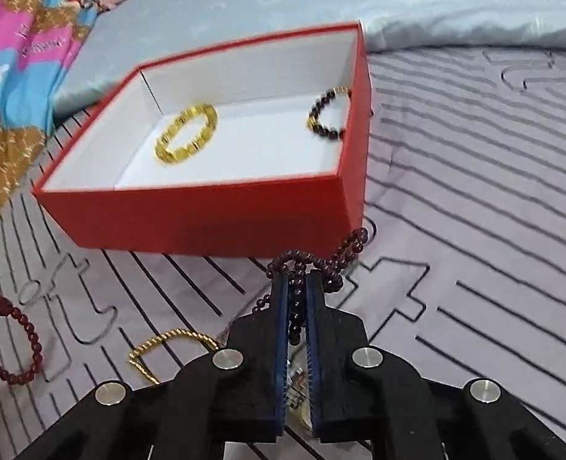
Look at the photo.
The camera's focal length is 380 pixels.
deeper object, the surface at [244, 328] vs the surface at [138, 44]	surface at [138, 44]
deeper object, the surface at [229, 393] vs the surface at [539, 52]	surface at [539, 52]
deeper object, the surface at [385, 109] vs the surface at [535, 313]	surface at [385, 109]
